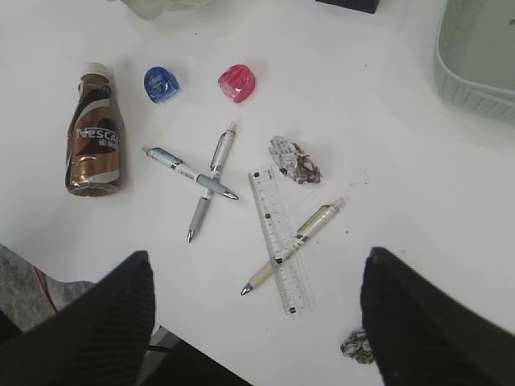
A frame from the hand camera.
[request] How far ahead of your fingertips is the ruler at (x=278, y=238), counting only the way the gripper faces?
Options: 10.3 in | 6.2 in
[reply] 10.3 in
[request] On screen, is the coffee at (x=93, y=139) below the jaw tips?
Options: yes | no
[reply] no
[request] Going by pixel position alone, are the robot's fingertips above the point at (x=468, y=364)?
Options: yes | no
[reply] yes
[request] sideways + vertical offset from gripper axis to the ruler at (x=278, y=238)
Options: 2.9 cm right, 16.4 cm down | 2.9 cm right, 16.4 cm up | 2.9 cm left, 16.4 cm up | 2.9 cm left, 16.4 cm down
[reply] 2.9 cm right, 16.4 cm down
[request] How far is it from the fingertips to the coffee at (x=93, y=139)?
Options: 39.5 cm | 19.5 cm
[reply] 39.5 cm
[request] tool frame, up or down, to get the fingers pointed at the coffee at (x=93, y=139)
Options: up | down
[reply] down
